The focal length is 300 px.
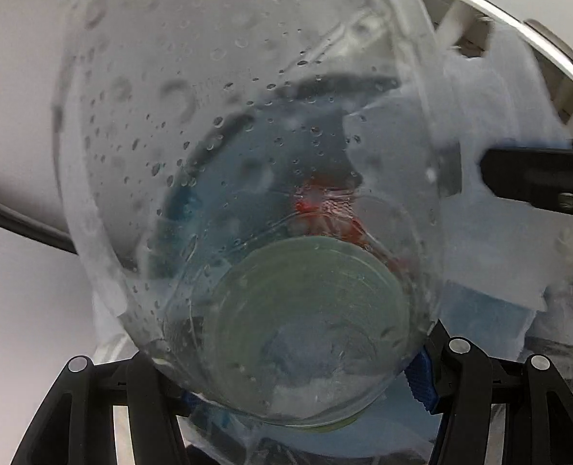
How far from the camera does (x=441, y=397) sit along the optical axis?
2.32 inches

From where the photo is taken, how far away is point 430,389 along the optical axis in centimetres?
6.3

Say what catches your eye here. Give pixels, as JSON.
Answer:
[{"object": "clear plastic bottle", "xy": [243, 152]}]

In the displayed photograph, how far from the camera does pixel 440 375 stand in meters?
0.065

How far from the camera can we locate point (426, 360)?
71 mm
